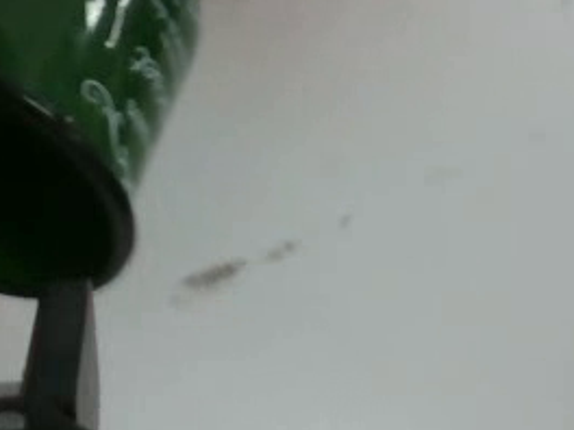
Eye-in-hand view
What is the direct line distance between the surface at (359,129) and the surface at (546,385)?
The vector from the surface at (359,129) to the surface at (546,385) has a length of 4.2 in.
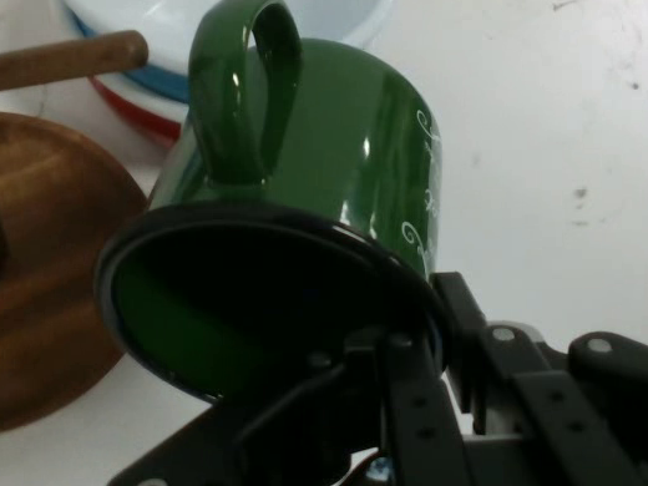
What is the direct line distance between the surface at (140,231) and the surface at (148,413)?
The vector from the surface at (140,231) to the surface at (148,413) has a length of 7.0 in.
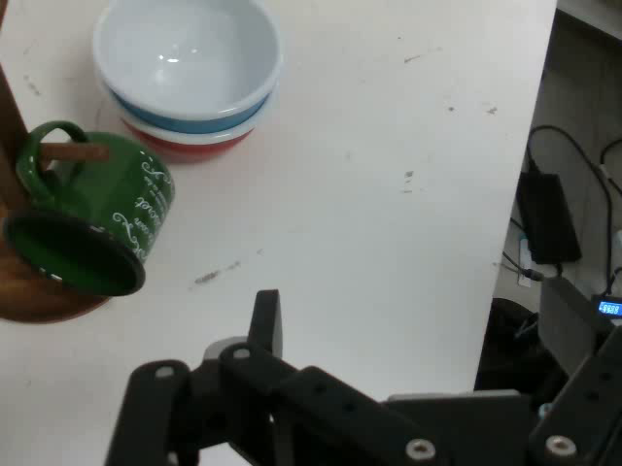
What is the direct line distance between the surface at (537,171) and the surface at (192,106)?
The vector from the surface at (537,171) to the surface at (192,106) has a length of 55.2 in.
